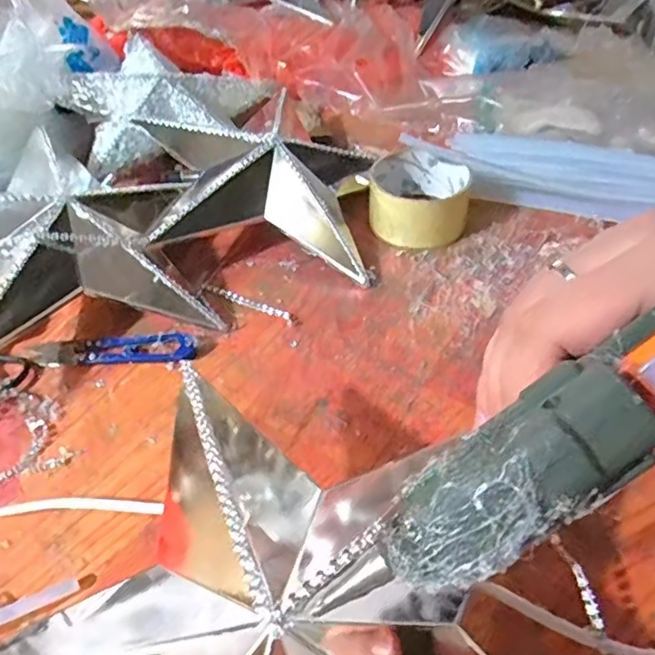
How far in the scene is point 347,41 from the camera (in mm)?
637

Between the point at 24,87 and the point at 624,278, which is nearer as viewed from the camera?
the point at 624,278

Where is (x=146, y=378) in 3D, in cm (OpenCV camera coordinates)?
(-11.9, 3.4, 37.3)

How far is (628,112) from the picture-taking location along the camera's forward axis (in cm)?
51.5

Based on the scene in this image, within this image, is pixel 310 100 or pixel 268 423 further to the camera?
pixel 310 100

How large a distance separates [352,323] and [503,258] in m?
0.135

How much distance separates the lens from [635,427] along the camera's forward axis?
0.407 ft

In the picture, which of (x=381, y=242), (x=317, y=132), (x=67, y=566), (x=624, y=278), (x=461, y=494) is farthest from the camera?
(x=317, y=132)

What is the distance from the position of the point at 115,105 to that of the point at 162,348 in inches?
10.83

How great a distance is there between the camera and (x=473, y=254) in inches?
17.53

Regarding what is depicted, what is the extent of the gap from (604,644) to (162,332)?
1.020 feet

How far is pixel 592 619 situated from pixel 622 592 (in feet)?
0.129

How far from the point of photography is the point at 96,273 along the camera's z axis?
39.1 centimetres

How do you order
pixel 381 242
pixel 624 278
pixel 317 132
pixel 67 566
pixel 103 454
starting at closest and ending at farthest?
pixel 624 278 → pixel 67 566 → pixel 103 454 → pixel 381 242 → pixel 317 132

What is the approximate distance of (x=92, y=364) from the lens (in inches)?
14.98

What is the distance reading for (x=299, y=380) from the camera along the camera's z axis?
0.368 meters

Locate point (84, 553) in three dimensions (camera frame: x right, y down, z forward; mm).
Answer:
(-126, 118, 295)

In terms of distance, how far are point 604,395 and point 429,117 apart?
502 mm

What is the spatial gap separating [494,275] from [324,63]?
360mm

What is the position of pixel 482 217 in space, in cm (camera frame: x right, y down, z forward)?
(13.2, -9.4, 48.2)

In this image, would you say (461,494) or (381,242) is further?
(381,242)

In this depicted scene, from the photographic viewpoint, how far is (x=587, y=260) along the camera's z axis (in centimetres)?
17.7

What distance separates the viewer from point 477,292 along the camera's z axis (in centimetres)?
41.5
